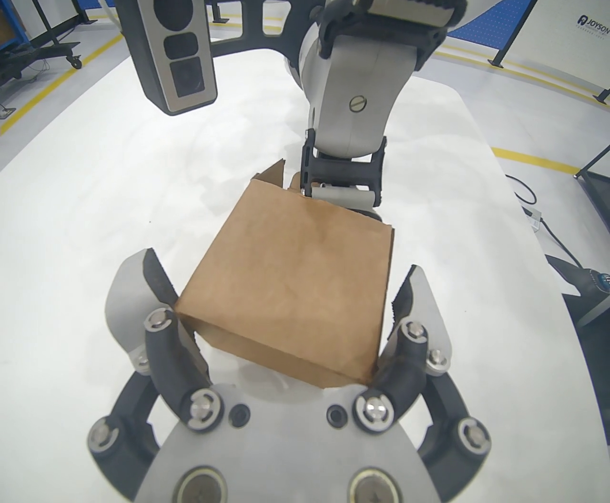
depth check: the carton at <296, 286> beyond the spot at <49, 134>?
no

What distance separates the spot at <490, 74> from the camera?
The distance from the camera to the spot at <490, 74> comes out to 79.1in.

Give an estimate of the distance between the spot at <186, 472> and the carton at <296, 286>.
Taking depth into account, the spot at <186, 472> and the carton at <296, 286> are 2.6in apart.

Tell me whether the spot at <488, 36> is closer to the camera than the spot at <120, 83>.
no

is the spot at <101, 93> further away than 30in from cam
no

Compare the spot at <435, 417> with the spot at <186, 472>: which one is closer to the camera?
The nearer to the camera, of the spot at <435, 417> and the spot at <186, 472>, is the spot at <186, 472>.

